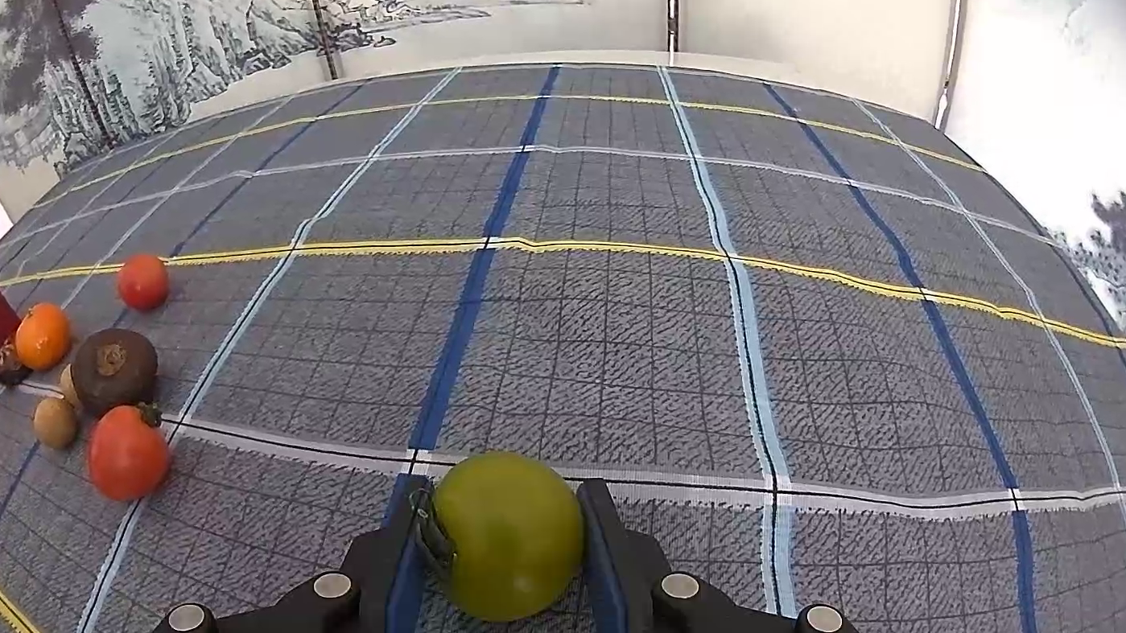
The dark round fruit at (113, 367) is how far from the red tomato at (140, 280)?
0.075 m
Planning a pinch grasp on the green tomato at (511, 519): how wide is it?
0.027 m
For my depth test, please say which of the red tomato at (140, 280) and the dark round fruit at (113, 367) is the farther object.
the red tomato
How far into the scene is the green tomato at (511, 519), counting from the camera?
0.095 m
